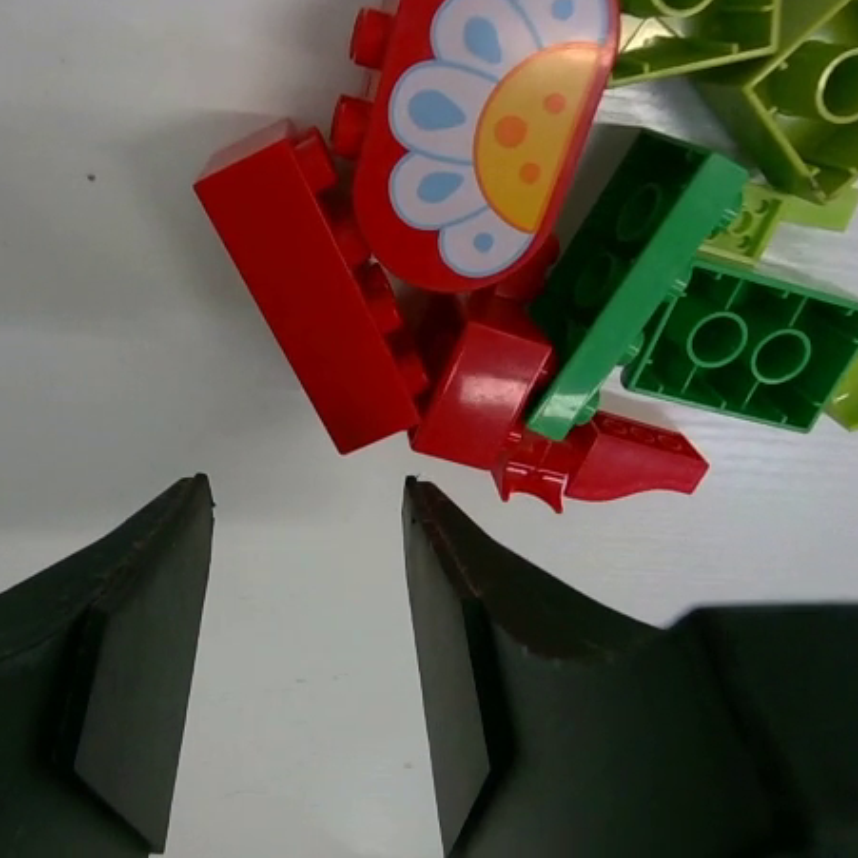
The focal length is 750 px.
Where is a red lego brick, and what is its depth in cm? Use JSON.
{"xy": [497, 358], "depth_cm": 15.0}
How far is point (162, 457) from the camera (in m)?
0.194
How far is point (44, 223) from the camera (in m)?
0.165
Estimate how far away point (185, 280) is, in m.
0.172
